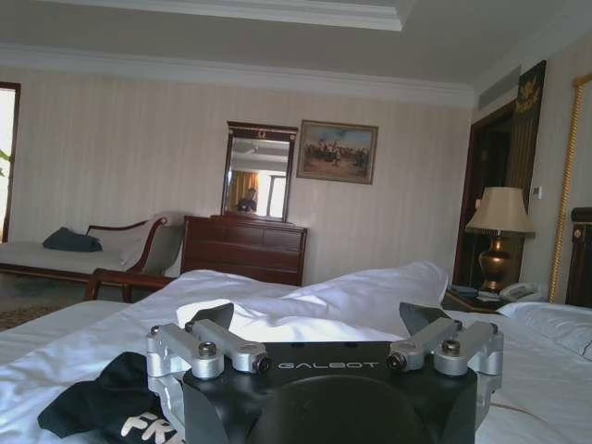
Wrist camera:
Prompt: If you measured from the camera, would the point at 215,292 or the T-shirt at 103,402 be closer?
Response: the T-shirt at 103,402

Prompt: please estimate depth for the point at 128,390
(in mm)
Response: 560 mm

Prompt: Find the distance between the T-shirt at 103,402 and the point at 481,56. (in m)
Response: 3.493 m

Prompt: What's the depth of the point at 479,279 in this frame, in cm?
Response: 335.2 cm

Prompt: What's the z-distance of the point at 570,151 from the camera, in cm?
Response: 211.2 cm

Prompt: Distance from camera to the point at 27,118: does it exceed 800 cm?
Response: nope

